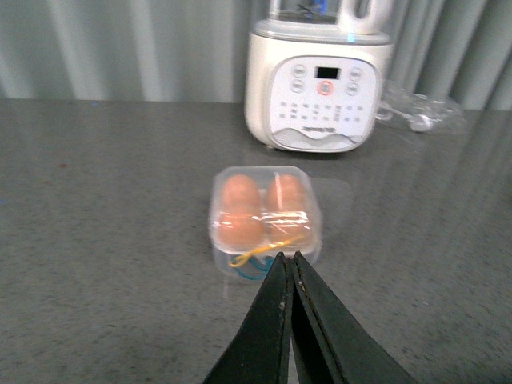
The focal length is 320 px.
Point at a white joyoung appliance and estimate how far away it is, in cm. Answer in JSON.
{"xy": [318, 58], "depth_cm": 40.3}
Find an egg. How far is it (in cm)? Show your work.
Location: (241, 191)
Endpoints: (222, 192), (258, 190)
Size in the image = sqrt((258 - 222)^2 + (192 - 190)^2) = 36 px
True size ≈ 3.6 cm
Distance = focal length * true size / size in the image = 320 * 3.6 / 36 = 32.0 cm
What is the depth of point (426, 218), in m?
0.387
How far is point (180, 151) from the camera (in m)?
0.502
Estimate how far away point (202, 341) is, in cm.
24.1
